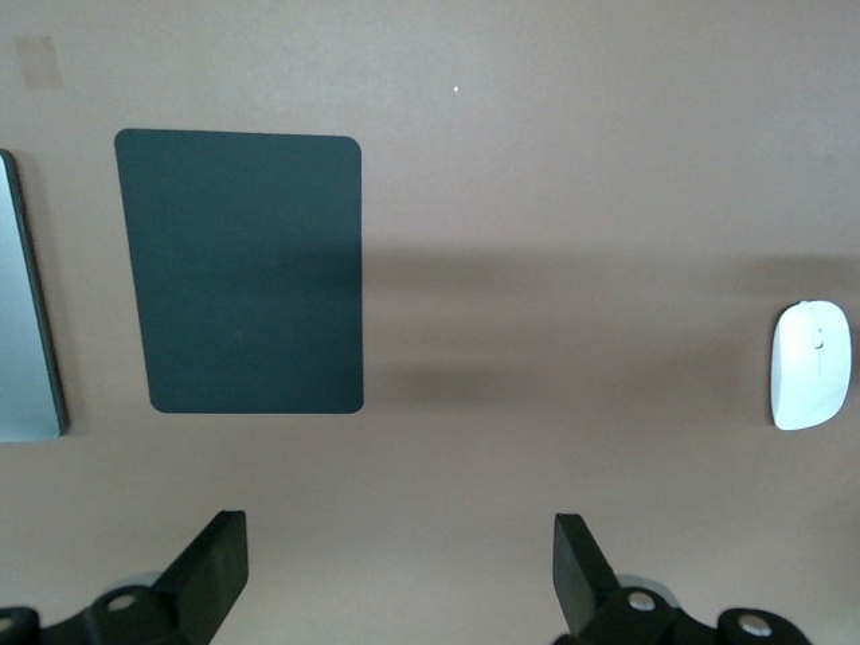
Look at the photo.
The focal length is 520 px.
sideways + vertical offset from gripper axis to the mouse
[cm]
right by 31.2 centimetres, then up by 0.9 centimetres
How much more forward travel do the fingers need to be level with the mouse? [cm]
24.9 centimetres
